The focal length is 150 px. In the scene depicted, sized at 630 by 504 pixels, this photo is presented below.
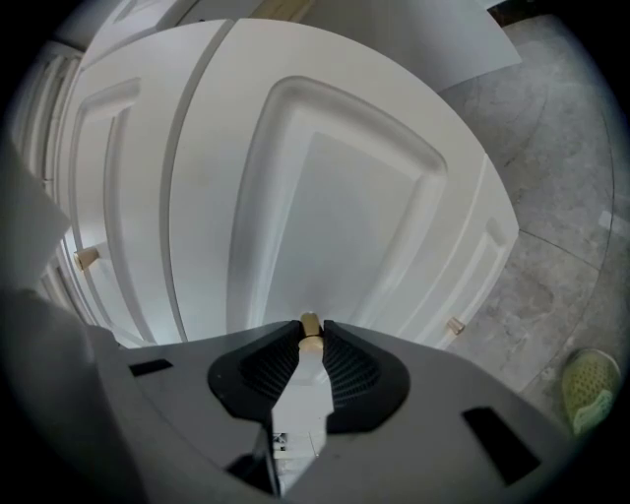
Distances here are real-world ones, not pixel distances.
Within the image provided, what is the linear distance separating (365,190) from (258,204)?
0.07 m

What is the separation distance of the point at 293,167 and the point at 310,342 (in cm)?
11.8

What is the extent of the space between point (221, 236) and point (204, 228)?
0.01m

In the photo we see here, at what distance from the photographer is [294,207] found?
86mm

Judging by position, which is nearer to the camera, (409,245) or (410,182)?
(410,182)

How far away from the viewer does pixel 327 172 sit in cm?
8.1

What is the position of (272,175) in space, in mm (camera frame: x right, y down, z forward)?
(-24, -43, 77)

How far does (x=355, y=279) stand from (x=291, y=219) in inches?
2.70

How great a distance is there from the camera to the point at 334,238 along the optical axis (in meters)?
0.10

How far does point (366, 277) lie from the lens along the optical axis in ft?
0.39

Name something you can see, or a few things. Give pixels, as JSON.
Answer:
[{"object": "shoe", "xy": [591, 388]}, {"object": "small brass knob", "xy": [308, 324]}]

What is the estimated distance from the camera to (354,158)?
0.08 m

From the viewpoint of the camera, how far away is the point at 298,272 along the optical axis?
0.10 meters

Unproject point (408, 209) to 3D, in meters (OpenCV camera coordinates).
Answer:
(0.070, -0.032, 0.100)

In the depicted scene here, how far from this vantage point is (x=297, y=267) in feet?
0.34

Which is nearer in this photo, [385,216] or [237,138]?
[237,138]

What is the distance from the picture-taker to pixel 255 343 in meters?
0.07

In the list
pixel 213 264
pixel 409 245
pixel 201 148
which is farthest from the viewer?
pixel 409 245
